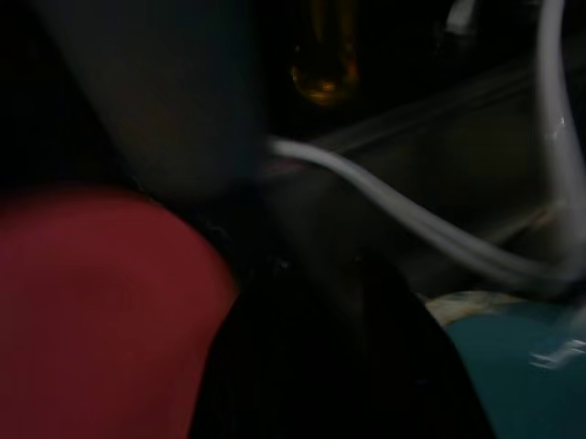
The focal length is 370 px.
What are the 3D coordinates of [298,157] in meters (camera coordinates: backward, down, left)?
(-0.306, -0.050, 0.000)

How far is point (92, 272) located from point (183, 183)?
9.4 centimetres

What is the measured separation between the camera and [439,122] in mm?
356

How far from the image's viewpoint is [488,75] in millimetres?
359

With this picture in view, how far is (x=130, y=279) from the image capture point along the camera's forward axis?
0.683 feet

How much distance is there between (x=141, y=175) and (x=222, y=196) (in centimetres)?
6.1

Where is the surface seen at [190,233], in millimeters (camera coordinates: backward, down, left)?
(-226, 9, 65)

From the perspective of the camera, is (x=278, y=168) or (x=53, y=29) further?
(x=278, y=168)

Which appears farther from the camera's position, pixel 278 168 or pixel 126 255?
pixel 278 168

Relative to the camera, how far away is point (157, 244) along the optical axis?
221 mm

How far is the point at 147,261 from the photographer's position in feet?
0.706

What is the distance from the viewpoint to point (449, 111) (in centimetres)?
35.6

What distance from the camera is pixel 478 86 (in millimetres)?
356

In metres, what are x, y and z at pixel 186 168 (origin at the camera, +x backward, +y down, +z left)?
(-0.268, -0.036, 0.080)

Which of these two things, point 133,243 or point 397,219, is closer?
point 133,243

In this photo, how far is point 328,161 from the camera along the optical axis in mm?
319

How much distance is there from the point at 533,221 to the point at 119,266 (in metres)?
0.445

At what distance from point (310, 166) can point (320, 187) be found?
0.77 inches

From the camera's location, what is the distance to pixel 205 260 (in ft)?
0.712

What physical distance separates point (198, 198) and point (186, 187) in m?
0.013

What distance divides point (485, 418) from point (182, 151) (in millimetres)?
241
